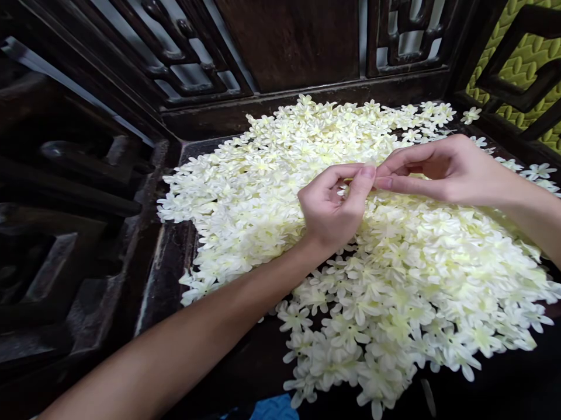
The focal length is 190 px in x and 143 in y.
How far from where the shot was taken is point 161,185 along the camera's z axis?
0.373 metres

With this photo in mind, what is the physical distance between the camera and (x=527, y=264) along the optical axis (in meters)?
0.112

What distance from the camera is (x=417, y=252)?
15.5 centimetres

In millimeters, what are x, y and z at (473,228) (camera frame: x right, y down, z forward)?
(191, 26, 142)

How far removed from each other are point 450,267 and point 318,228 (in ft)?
0.412

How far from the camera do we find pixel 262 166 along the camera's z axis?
0.980 ft

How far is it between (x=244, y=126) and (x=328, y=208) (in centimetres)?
35.3

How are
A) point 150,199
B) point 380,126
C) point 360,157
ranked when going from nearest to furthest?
1. point 360,157
2. point 380,126
3. point 150,199

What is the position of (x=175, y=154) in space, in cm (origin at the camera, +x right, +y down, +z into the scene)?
(-18.0, -13.6, 43.1)

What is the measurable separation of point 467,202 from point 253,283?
208 millimetres

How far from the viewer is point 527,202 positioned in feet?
0.310

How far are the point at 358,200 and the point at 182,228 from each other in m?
0.265

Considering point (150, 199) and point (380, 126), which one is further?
point (150, 199)

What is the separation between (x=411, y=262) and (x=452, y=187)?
0.098 meters

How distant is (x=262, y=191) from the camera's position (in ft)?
0.820

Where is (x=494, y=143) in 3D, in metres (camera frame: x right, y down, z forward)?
(0.349, -0.151, 0.219)

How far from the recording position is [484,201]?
10.8 centimetres

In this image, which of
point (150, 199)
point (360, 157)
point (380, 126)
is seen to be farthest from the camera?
point (150, 199)

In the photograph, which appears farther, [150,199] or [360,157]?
[150,199]

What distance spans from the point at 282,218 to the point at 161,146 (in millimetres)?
312

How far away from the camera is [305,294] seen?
19.5 centimetres

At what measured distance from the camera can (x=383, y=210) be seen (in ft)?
0.612
